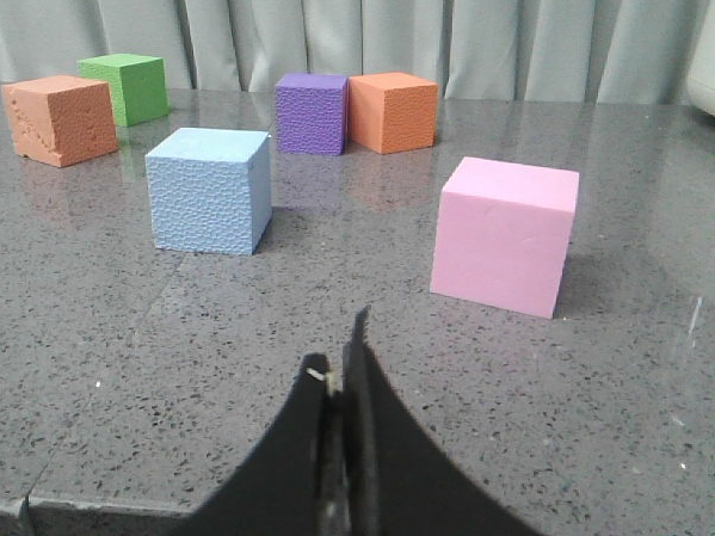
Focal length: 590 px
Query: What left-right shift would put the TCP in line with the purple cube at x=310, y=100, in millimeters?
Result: It comes to 22 millimeters to the left.
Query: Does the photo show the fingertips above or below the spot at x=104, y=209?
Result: The fingertips appear below the spot at x=104, y=209 in the photo.
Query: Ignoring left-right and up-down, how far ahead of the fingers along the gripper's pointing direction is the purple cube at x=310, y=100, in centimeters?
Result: Around 42.4 centimeters to go.
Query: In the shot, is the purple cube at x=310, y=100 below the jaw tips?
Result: No.
